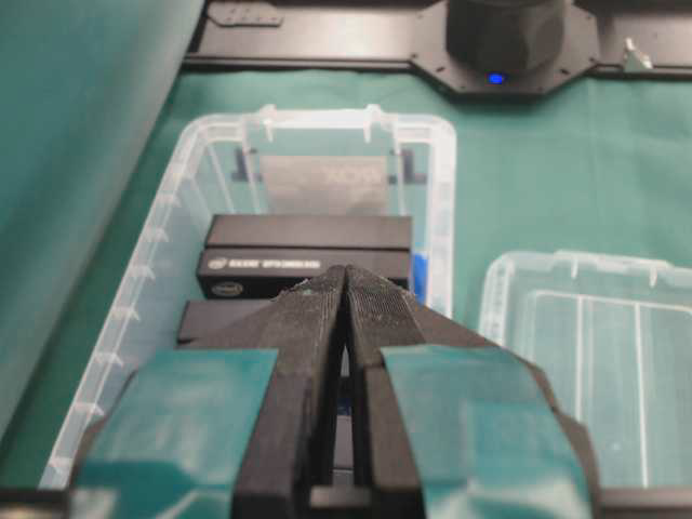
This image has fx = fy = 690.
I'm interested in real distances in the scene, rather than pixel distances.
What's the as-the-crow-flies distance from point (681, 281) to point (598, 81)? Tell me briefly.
It comes to 0.283 m.
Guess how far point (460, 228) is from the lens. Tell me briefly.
Its depth is about 0.622 m.
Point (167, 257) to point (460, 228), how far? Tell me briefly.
The distance is about 0.291 m.
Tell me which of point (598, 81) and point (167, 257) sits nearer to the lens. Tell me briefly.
Looks like point (167, 257).
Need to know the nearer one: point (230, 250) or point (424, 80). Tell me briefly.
Should be point (230, 250).
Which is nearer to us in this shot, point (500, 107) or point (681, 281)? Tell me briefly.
Point (681, 281) is nearer.
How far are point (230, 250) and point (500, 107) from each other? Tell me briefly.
It comes to 0.392 m.
